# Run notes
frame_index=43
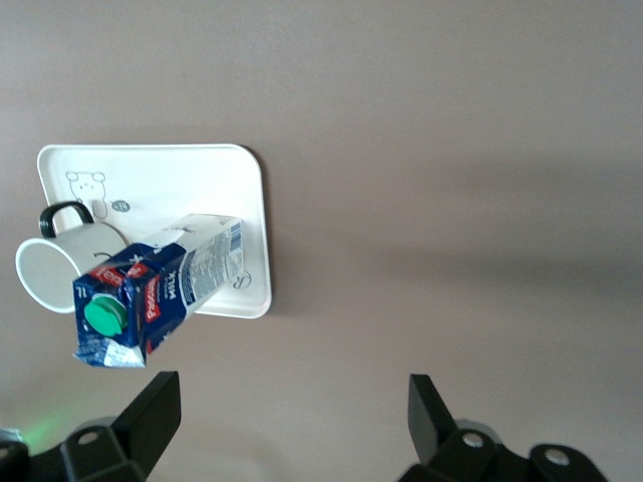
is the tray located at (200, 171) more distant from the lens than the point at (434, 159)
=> Yes
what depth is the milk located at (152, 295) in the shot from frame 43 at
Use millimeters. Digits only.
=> 324
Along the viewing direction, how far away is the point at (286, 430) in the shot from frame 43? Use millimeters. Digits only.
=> 569
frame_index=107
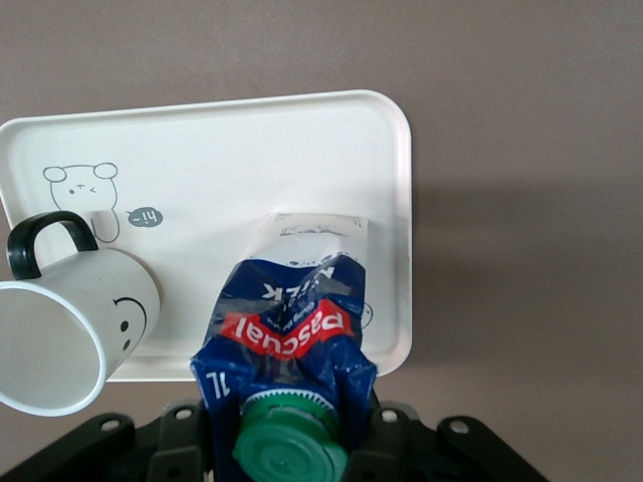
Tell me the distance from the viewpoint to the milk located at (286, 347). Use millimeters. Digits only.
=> 133
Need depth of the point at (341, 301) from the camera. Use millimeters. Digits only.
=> 140
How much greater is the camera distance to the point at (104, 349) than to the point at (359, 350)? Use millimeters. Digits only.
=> 114
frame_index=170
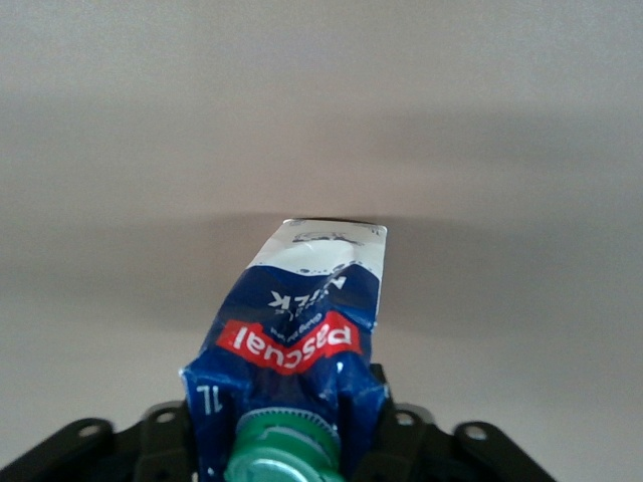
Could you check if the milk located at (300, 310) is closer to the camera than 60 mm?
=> No
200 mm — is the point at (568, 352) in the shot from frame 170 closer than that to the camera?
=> No
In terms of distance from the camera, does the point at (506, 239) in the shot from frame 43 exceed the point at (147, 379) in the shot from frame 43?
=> No
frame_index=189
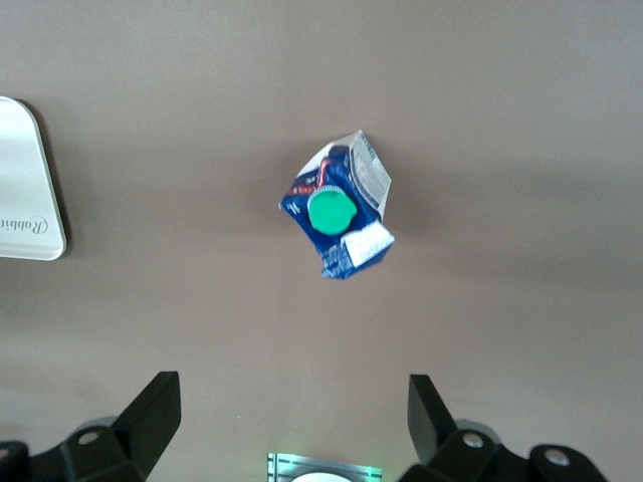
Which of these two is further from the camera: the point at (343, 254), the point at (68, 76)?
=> point at (68, 76)
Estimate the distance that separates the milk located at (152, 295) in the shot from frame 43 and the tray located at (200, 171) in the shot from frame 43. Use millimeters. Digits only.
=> 181
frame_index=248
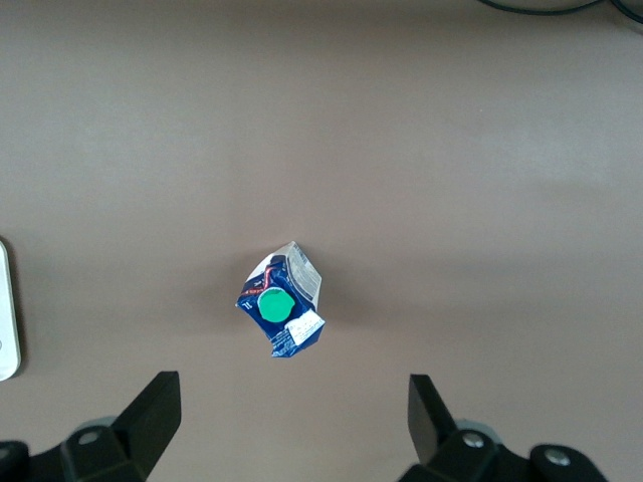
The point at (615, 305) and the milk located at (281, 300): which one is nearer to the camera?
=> milk located at (281, 300)
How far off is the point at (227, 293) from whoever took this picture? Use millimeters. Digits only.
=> 567
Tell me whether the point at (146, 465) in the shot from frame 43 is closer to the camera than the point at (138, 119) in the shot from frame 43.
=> Yes
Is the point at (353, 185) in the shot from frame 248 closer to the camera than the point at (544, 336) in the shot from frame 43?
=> No
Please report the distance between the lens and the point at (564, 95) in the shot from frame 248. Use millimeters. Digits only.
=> 547
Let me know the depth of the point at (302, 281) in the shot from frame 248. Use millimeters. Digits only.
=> 475
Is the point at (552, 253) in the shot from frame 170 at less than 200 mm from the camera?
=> No
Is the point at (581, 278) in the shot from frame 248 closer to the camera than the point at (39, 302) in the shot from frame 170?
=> No
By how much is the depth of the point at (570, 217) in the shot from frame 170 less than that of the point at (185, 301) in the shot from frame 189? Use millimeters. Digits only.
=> 284
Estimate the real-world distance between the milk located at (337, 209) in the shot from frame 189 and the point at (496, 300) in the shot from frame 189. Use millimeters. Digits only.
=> 322
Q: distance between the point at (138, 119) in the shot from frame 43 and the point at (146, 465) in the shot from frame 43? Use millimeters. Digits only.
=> 424
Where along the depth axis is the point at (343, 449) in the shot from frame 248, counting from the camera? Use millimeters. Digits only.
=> 608
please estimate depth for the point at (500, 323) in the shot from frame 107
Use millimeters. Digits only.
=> 305
